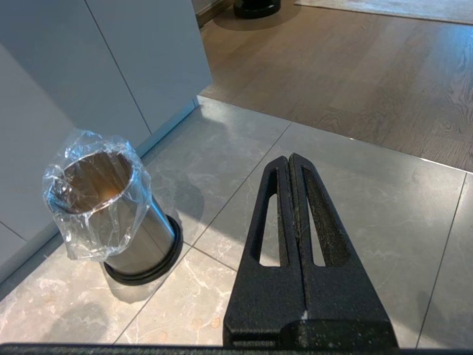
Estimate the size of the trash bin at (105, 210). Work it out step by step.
Physical size ≈ 39.5 cm
Endpoints: (66, 142), (147, 282)
Apparent size = sqrt((147 - 66)^2 + (282 - 142)^2) = 162 px
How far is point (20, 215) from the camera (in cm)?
78.7
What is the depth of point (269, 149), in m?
1.071
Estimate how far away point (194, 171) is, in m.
1.045
